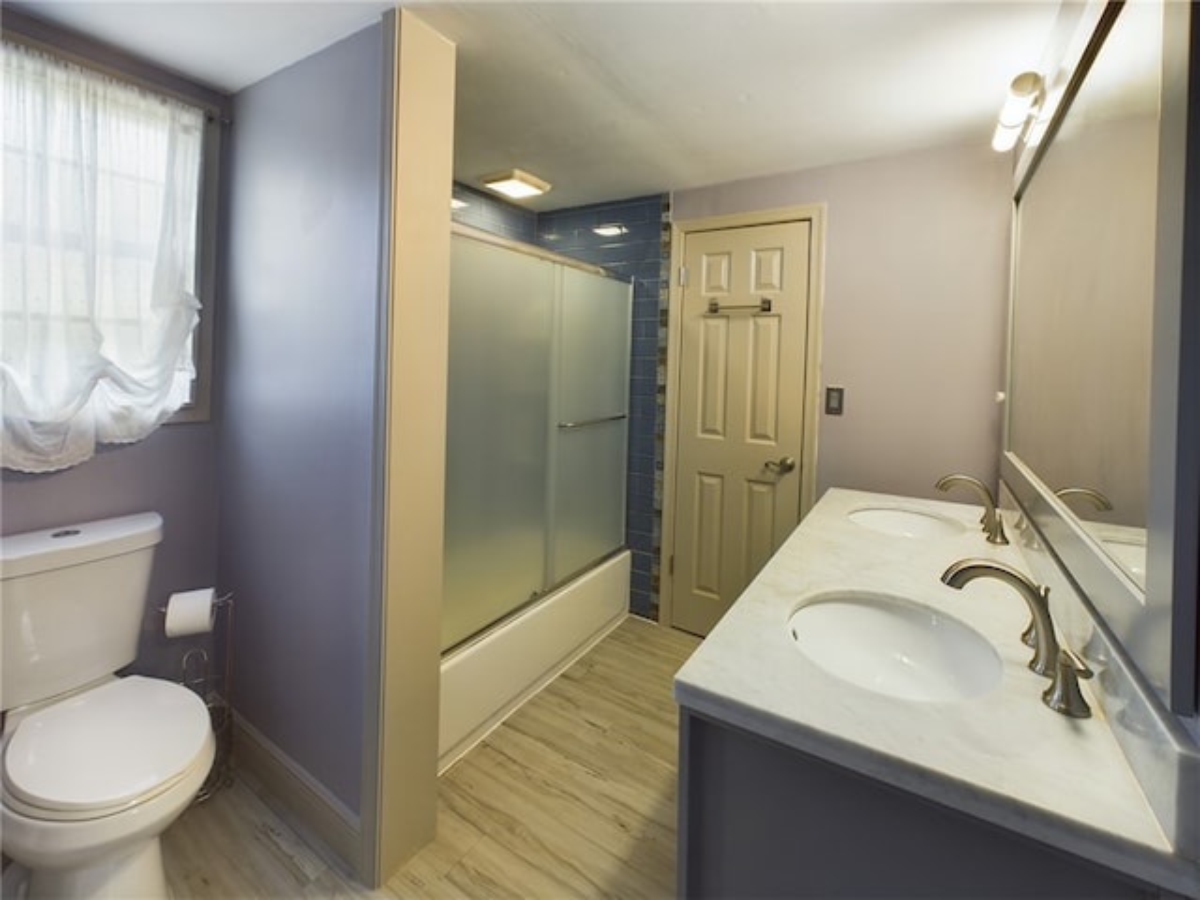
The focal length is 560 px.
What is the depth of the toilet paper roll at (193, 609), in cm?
171.0
